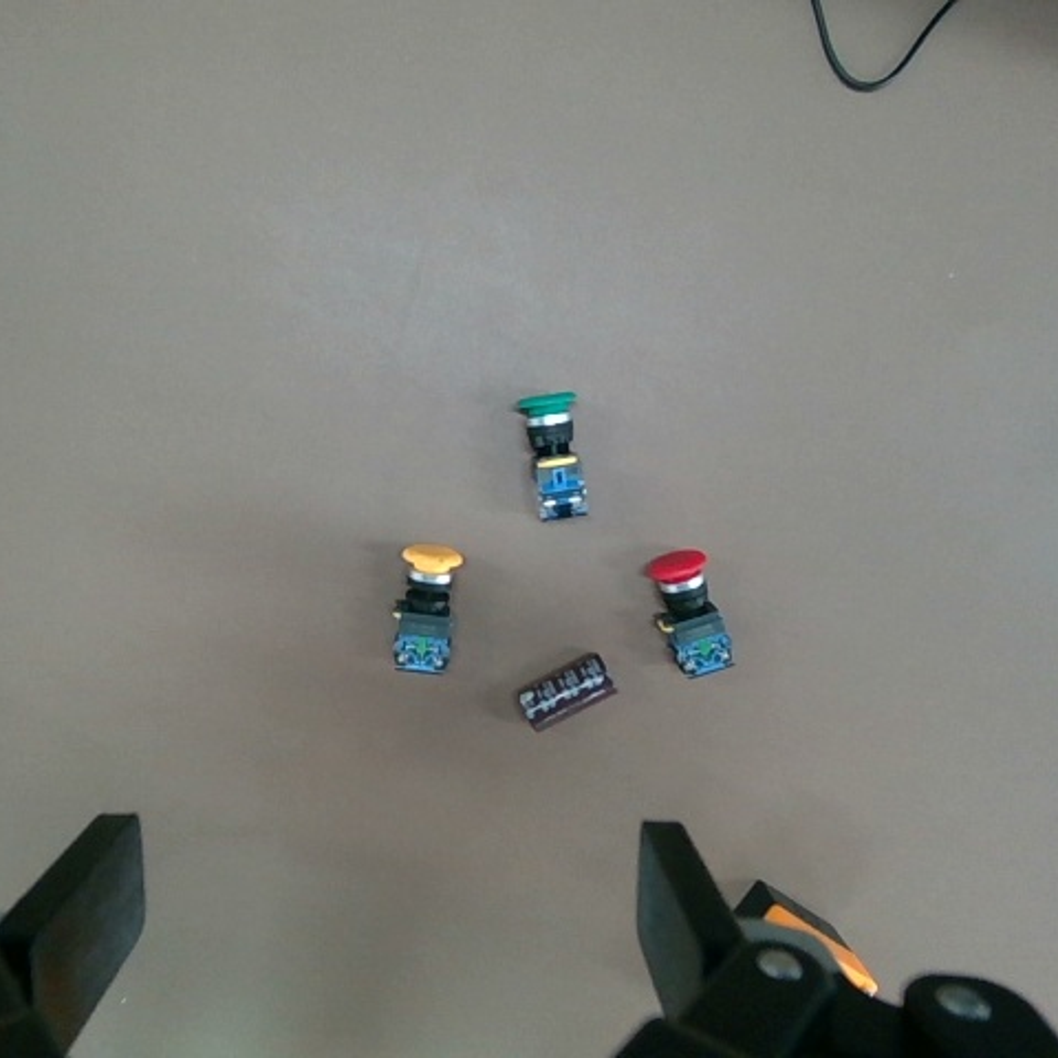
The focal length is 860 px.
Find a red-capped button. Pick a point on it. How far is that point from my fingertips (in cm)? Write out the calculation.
Where the fingertips would meet: at (399, 843), depth ~ 16.4 cm
Red-capped button: at (677, 567), depth ~ 54.9 cm
Ahead = object depth - fingertip depth = 54.9 - 16.4 = 38.5 cm
Right of the fingertips ~ 15.4 cm
Down from the fingertips ~ -3.7 cm
Distance = sqrt(ahead**2 + right**2 + down**2) = sqrt(38.5**2 + 15.4**2 + (-3.7)**2) = 41.6 cm
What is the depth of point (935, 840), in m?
0.603
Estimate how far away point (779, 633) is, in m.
0.581
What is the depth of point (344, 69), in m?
0.528
